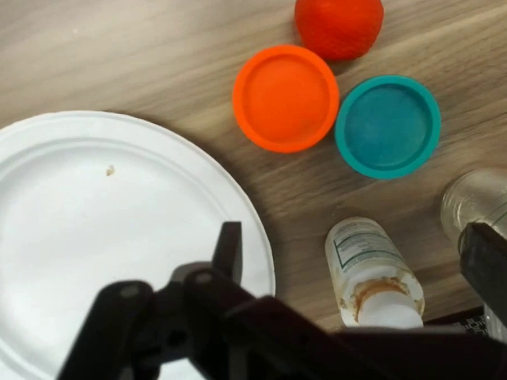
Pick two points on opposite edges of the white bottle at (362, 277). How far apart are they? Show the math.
Physical size: about 3.9 cm
Edge pixels: (333, 284), (407, 267)
Size in the image = sqrt((407 - 333)^2 + (284 - 267)^2) = 76 px
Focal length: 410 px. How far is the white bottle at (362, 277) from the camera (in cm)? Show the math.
Distance = focal length * physical size / size in the image = 410 * 3.9 / 76 = 21.0 cm
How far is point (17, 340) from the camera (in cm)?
28.2
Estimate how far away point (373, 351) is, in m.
0.088
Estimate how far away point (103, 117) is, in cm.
23.4
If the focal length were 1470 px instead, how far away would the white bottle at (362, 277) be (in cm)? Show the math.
Distance = focal length * physical size / size in the image = 1470 * 3.9 / 76 = 75.4 cm
